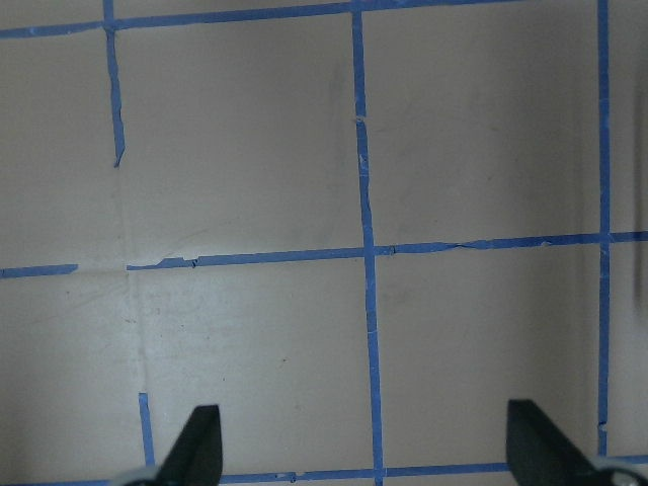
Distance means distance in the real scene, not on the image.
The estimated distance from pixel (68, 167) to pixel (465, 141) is 400 mm.
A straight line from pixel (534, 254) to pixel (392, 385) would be 198 mm long.
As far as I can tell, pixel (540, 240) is 475 mm from the camera.
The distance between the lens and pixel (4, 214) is 483 mm.
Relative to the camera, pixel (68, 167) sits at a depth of 476 mm.
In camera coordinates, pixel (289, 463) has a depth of 506 mm.
